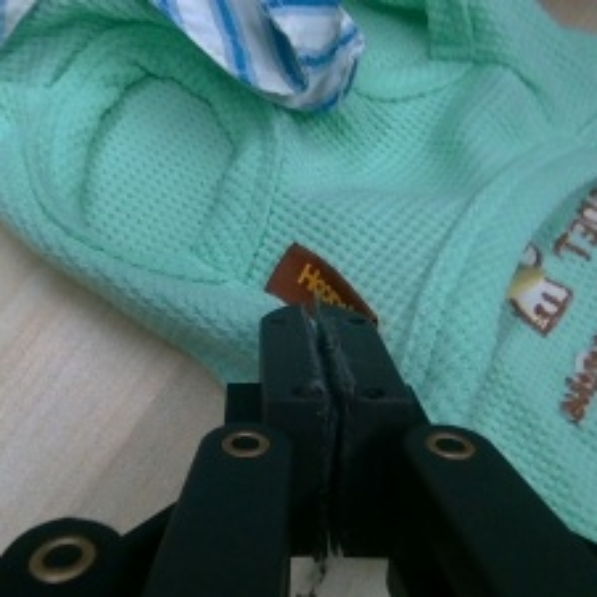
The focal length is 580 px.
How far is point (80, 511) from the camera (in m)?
0.114
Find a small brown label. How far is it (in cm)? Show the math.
Pixel: (305, 281)
Edge pixels: (279, 267), (373, 314)
Span in pixels = sqrt((373 - 279)^2 + (314 - 267)^2) = 105 px
Real span ≈ 2.1 cm
Distance from the camera = focal length * real span / span in pixels = 580 * 2.1 / 105 = 11.6 cm
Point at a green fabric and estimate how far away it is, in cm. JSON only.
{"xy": [157, 178], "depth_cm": 14.4}
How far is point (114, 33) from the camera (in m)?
0.148
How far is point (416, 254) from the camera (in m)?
0.116
